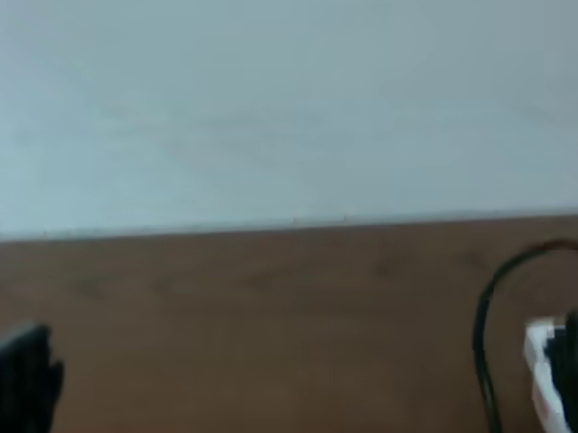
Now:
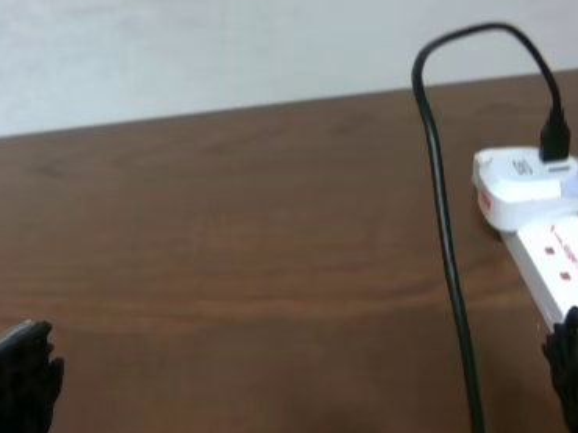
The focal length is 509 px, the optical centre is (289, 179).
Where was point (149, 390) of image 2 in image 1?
out of view
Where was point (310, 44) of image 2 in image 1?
[352, 173]
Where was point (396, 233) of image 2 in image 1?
[441, 420]
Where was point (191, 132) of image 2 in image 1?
[229, 256]
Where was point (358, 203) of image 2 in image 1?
[400, 373]
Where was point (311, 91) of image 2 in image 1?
[352, 217]
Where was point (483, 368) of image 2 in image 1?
out of view
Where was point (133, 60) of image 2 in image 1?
[176, 179]
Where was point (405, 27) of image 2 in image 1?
[450, 161]
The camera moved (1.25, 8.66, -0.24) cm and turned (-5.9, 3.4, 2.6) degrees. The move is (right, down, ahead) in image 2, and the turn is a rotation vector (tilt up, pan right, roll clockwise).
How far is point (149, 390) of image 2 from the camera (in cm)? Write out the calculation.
Match in image 1: out of view, so can't triangulate
Estimated depth ≈ 29.3 cm
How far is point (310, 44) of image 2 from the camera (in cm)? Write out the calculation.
Match in image 1: (352, 173)
Lens distortion: small
Without the rotation = (352, 173) rotated by (5.9, -3.4, -2.6) degrees = (320, 118)
Disparity in y = 118 - 44 = 74 px
Pixels from centre = 118 - 179 = -61 px
Depth = (focal length × move down - pixels from centre × move ahead) / disparity = (509 × 8.66 - (-61) × (-0.24)) / 74 = (4407.94 - 14.64) / 74 = 4393.3 / 74 = 59.4 cm
